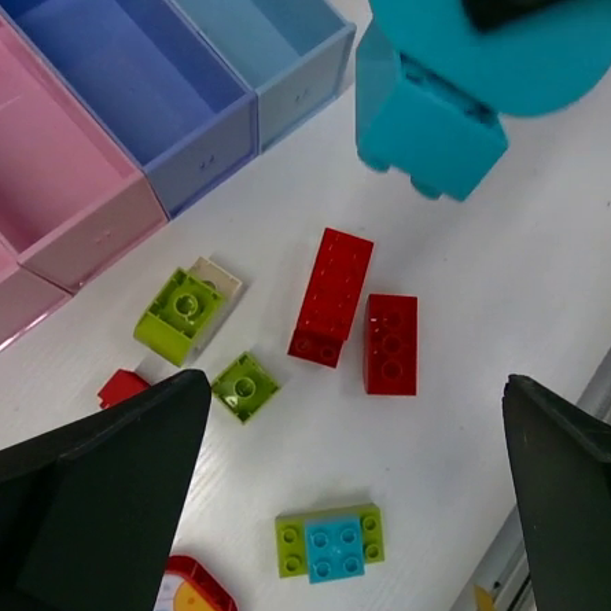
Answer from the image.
If the gripper is at the image centre, which way, left or right, must it move in the image to get away from the blue bin located at (137, 63)? -> Right
Holding the gripper still, which way must the green brick located at (243, 386) be shifted, right or left as the camera sees it, to end up at the gripper? -> Right
